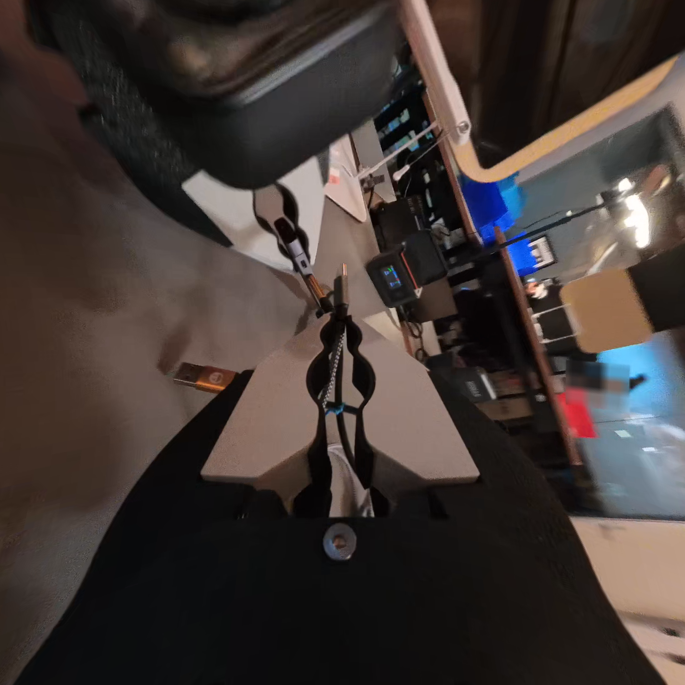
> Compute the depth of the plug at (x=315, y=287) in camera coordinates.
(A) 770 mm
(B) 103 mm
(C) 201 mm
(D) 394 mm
C
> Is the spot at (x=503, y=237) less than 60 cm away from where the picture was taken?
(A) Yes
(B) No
B
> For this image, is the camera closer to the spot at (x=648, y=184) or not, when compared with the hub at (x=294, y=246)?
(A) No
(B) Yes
A
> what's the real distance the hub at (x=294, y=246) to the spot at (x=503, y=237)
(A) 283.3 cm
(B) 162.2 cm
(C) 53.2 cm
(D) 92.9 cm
B
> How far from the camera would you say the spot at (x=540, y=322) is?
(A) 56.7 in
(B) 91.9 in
A
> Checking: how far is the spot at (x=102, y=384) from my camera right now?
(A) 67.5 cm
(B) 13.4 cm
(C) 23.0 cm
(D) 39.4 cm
B
